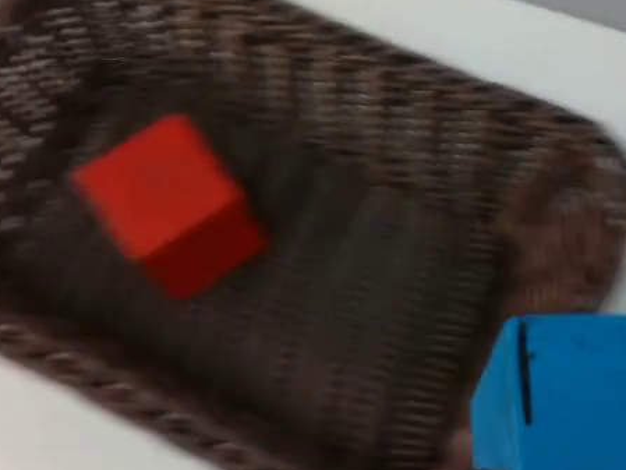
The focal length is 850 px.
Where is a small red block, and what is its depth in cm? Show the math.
Location: (161, 193)
Opposite edges: (127, 141), (219, 275)
Size in pixels = √((219 − 127)² + (275 − 141)²) = 163 px
Actual size ≈ 6.8 cm
Distance = focal length × actual size ÷ size in pixels = 850 × 6.8 ÷ 163 = 35.5 cm
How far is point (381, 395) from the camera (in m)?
0.360
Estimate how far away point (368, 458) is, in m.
0.352
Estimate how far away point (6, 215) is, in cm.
39.4
